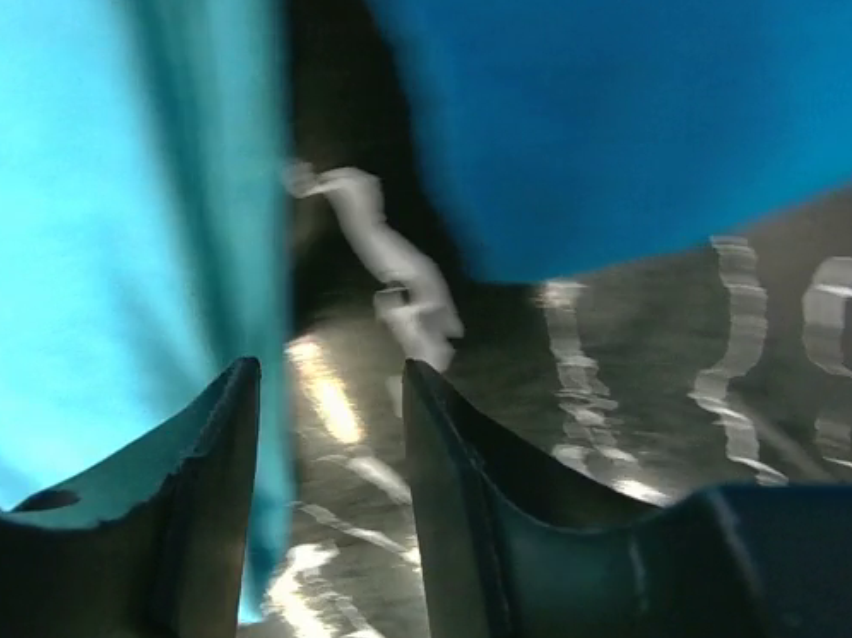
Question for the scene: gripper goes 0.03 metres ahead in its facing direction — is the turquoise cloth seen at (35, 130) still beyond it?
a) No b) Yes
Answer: a
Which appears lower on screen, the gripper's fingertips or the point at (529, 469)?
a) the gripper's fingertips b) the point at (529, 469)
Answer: b
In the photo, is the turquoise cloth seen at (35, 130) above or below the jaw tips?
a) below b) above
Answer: b
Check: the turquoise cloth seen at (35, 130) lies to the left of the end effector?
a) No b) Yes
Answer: b
